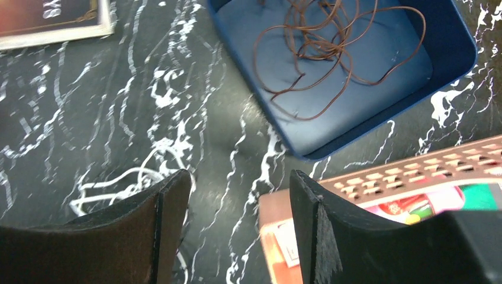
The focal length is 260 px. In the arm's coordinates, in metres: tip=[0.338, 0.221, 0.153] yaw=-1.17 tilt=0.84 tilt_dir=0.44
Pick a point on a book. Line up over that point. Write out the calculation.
Book: at (39, 22)
Where the gripper would land: (247, 157)
Gap right in the picture ~ -0.209 m
Gap up in the picture ~ 0.138 m
Picture right, in the arm's axes = (cos(yaw), sin(yaw)) = (cos(-1.17), sin(-1.17)) = (0.390, -0.921)
Picture up, in the arm's axes = (-sin(yaw), cos(yaw)) = (0.921, 0.390)
Move = gap right * picture right + gap up * picture up = -0.209 * (0.390, -0.921) + 0.138 * (0.921, 0.390) = (0.046, 0.246) m
New position = tip + move = (0.338, 0.221) + (0.046, 0.246) = (0.384, 0.467) m
Distance to move = sqrt(0.046**2 + 0.246**2) = 0.250 m
Lined up already (within 0.02 m)? 0.250 >= 0.02, so no
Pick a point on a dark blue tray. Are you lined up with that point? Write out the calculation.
Dark blue tray: at (366, 106)
Where the gripper would land: (247, 157)
Gap right in the picture ~ 0.130 m
Gap up in the picture ~ 0.055 m
Picture right, in the arm's axes = (cos(yaw), sin(yaw)) = (cos(-1.17), sin(-1.17)) = (0.390, -0.921)
Picture up, in the arm's axes = (-sin(yaw), cos(yaw)) = (0.921, 0.390)
Move = gap right * picture right + gap up * picture up = 0.130 * (0.390, -0.921) + 0.055 * (0.921, 0.390) = (0.101, -0.098) m
New position = tip + move = (0.338, 0.221) + (0.101, -0.098) = (0.439, 0.123) m
Distance to move = sqrt(0.101**2 + (-0.098)**2) = 0.141 m
Lined up (within 0.02 m)? 0.141 >= 0.02, so no
